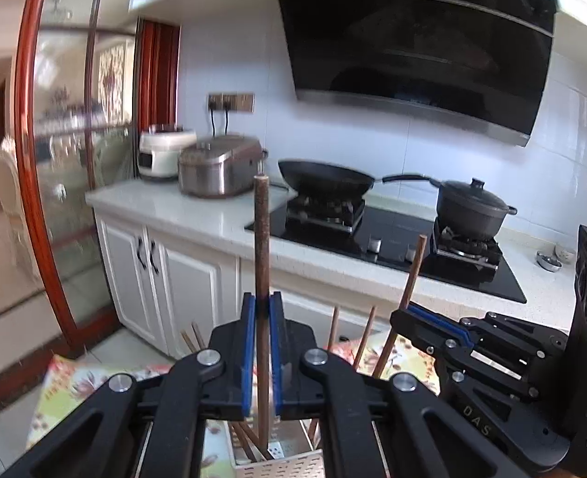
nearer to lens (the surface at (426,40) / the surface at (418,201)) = The surface at (426,40).
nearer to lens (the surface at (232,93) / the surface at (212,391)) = The surface at (212,391).
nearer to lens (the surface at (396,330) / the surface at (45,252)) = The surface at (396,330).
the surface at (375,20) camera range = 65.6 cm.
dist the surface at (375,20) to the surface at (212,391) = 95.6 cm.
